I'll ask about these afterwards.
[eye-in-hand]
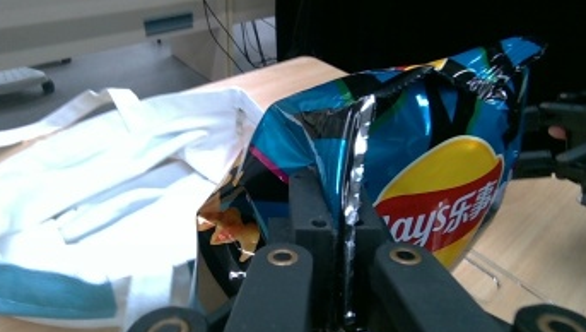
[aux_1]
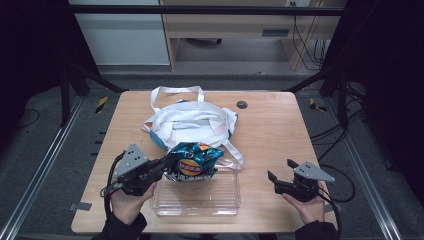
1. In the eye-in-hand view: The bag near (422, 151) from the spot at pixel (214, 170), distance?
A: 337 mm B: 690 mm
A
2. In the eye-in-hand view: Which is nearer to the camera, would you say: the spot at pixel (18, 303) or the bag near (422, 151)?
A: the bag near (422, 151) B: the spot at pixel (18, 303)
A
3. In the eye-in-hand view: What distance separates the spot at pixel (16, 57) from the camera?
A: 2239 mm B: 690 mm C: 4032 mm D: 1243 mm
D
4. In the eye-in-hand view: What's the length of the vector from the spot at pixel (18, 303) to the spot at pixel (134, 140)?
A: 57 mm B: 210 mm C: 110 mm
B
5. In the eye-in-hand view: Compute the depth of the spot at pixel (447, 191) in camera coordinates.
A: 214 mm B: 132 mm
B
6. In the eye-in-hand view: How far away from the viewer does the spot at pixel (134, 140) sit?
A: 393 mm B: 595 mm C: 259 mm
A
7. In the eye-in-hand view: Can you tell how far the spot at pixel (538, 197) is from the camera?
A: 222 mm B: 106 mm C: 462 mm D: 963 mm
C
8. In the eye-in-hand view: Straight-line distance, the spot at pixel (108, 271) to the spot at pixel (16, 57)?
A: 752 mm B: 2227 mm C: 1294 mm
C
